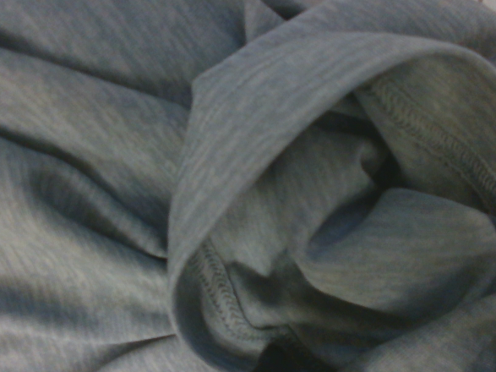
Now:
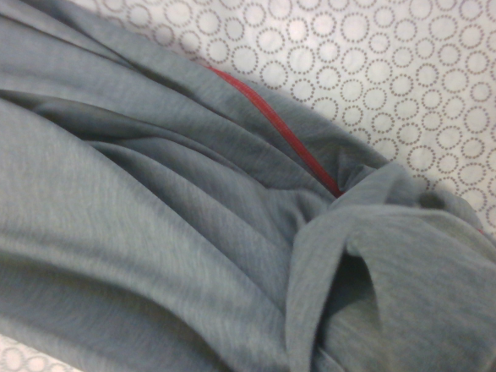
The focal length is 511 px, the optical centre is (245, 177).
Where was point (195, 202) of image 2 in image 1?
out of view
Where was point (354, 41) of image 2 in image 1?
out of view
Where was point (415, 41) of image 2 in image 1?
out of view
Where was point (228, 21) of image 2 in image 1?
out of view
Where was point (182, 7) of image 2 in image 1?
out of view
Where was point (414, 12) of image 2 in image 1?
out of view
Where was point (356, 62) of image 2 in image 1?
out of view
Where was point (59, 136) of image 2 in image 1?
out of view
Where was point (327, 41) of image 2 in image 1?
out of view
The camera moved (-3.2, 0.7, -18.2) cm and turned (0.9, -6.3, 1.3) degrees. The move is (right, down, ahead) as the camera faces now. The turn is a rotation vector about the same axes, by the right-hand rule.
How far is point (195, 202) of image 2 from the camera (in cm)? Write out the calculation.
In image 1: out of view, so can't triangulate
Depth ~ 28.0 cm
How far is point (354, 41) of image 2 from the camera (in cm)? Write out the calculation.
In image 1: out of view, so can't triangulate
Depth ~ 29.3 cm
